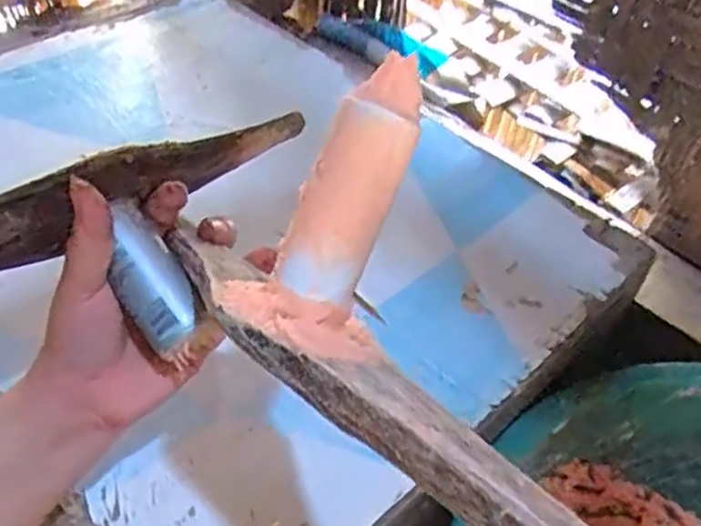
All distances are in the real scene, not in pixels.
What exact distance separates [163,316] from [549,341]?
28.9 centimetres

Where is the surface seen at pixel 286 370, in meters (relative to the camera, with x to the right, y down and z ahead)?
(-0.022, 0.036, 0.240)

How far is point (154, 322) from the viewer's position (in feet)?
1.08

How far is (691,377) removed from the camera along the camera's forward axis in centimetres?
54.4

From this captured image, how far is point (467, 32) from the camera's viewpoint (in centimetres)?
108.9

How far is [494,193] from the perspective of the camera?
0.64 m

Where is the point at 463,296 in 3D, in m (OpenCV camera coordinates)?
(0.085, 0.025, 0.536)

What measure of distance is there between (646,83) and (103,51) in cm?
56.3

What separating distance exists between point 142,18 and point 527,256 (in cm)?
49.3

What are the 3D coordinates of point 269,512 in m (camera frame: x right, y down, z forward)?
(-0.045, 0.141, 0.401)

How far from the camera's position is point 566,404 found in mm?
526

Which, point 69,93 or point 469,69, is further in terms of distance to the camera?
point 469,69

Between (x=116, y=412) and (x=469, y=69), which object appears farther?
(x=469, y=69)

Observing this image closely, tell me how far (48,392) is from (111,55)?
49.2 cm

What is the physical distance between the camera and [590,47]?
2.553ft

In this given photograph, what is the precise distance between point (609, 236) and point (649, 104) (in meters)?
0.24

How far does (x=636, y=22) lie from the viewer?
0.72m

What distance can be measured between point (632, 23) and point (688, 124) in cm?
11.8

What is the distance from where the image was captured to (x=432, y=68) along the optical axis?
104.4 cm

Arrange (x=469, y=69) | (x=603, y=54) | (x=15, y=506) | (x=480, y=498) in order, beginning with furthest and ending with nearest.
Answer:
1. (x=469, y=69)
2. (x=603, y=54)
3. (x=15, y=506)
4. (x=480, y=498)

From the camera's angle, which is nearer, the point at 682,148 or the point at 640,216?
the point at 682,148

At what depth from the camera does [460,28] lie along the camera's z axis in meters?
1.09

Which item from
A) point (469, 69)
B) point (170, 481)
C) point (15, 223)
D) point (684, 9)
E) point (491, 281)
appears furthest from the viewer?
point (469, 69)
